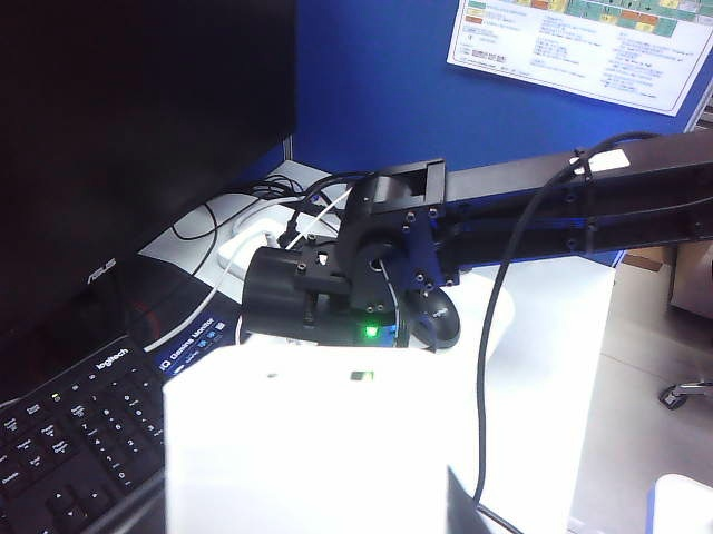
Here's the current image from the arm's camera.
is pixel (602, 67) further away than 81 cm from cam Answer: No.
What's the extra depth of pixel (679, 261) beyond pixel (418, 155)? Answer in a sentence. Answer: Subtracting the depth of pixel (418, 155) from that of pixel (679, 261) gives 123.1 cm.
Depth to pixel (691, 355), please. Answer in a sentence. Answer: Pixel (691, 355) lies at roughly 176.6 cm from the camera.
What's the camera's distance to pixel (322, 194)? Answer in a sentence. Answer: The camera sees pixel (322, 194) at a depth of 75.9 cm.
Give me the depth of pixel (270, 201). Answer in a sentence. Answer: The estimated depth of pixel (270, 201) from the camera is 73.8 cm.
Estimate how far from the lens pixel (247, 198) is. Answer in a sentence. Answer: The distance between the lens and pixel (247, 198) is 76.0 cm.
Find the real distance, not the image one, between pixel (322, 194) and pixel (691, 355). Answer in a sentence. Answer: Pixel (322, 194) and pixel (691, 355) are 161.8 cm apart.
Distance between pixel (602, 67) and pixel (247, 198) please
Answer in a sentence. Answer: Measured point to point, pixel (602, 67) and pixel (247, 198) are 50.5 cm apart.
